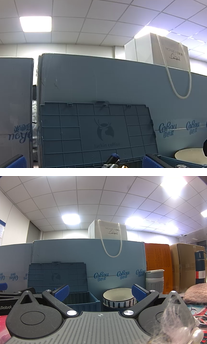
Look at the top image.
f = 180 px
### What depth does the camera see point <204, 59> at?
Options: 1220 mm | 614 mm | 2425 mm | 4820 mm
4820 mm

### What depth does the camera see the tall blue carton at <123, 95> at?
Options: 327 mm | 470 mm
327 mm

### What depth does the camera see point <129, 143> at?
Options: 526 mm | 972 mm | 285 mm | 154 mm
285 mm

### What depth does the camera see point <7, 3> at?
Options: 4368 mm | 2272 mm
2272 mm

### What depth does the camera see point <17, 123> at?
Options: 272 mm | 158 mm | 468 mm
272 mm

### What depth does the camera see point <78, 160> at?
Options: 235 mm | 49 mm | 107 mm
235 mm

